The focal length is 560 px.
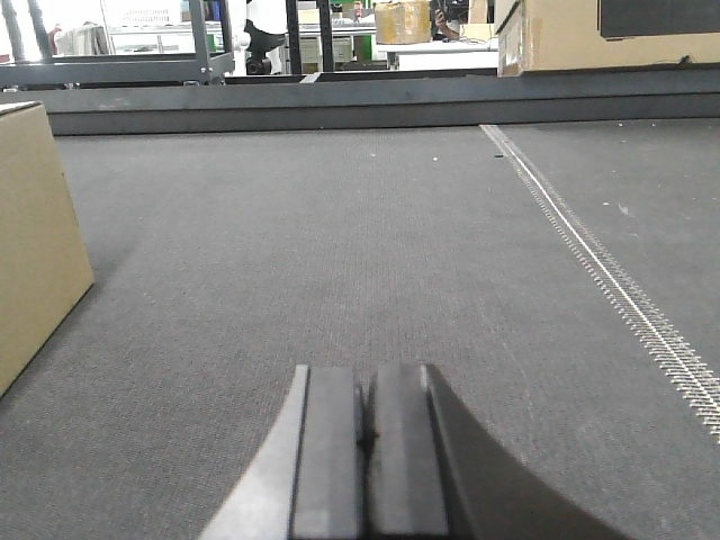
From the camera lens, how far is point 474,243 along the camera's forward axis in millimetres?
524

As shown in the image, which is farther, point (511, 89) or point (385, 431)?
point (511, 89)

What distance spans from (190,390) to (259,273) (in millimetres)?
158

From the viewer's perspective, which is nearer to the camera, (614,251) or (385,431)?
(385,431)

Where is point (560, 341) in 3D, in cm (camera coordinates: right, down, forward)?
(13.5, 5.9, 37.5)

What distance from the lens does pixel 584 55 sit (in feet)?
2.919

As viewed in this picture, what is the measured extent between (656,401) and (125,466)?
0.954 ft

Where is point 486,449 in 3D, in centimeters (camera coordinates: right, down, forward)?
(1.9, 3.0, 8.5)

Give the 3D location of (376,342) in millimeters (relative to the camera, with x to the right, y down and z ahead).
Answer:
(12, 61, 380)

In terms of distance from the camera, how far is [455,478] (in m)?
0.077

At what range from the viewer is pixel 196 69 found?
166.5cm

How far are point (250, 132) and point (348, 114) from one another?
0.585 ft

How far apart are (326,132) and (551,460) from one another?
772 millimetres

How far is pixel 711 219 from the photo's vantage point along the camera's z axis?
1.798 ft

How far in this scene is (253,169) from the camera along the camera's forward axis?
77.9 cm

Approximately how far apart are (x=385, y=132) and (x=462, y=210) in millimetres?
389

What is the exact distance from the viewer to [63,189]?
17.29 inches

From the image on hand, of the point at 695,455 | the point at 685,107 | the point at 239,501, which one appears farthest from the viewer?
the point at 685,107

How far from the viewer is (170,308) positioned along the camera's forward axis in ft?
1.420

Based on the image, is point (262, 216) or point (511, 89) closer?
point (262, 216)

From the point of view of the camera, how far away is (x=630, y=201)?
601mm

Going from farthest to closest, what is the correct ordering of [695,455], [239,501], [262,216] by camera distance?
[262,216] → [695,455] → [239,501]

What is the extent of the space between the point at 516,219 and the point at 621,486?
342 millimetres
